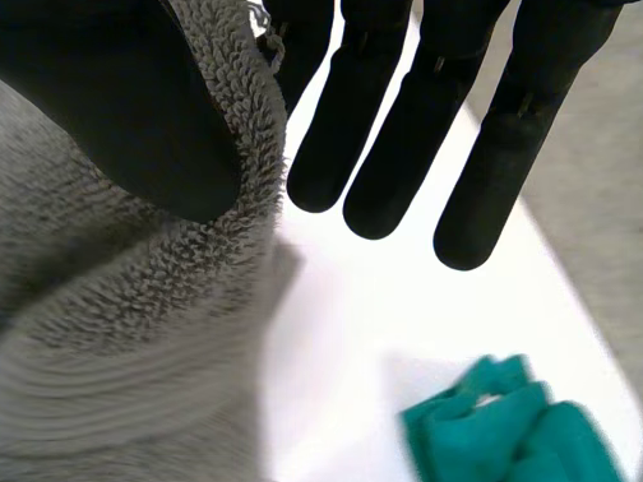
1. How far does the camera sit from the surface at (424, 420)? (in cm) A rough figure will do. Leave out the unit.
36
2. Find the depth of the surface at (479, 459). (in cm) A rough figure will do. Leave out the unit.
35
3. Would you say the surface at (618, 151) lies more than 100 centimetres from where the camera is? (Y/N)
N
